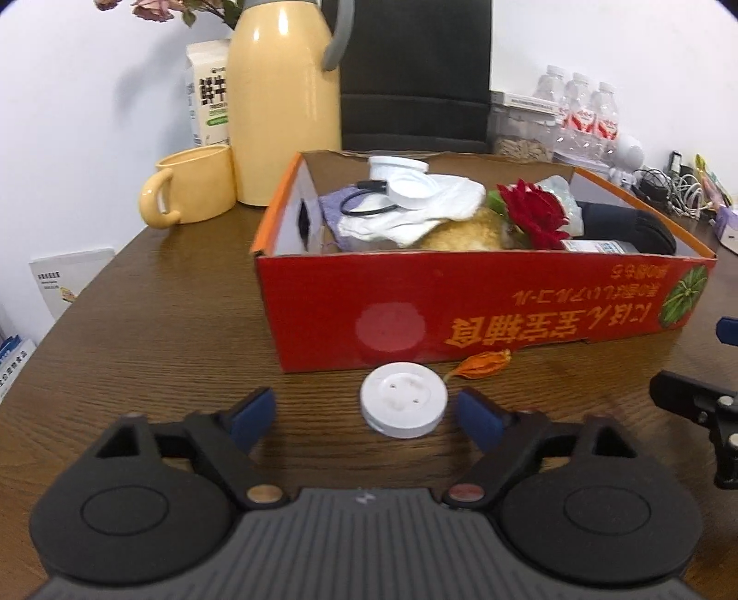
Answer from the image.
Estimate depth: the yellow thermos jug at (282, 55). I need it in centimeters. 28.1 centimeters
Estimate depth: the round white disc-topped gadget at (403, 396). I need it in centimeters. 15.5 centimeters
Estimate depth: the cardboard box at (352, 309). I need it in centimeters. 15.2 centimeters
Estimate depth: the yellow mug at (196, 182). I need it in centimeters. 33.4 centimeters
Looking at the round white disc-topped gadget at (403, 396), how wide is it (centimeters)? 4.0 centimeters
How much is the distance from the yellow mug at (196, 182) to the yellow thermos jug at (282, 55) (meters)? 0.169 meters
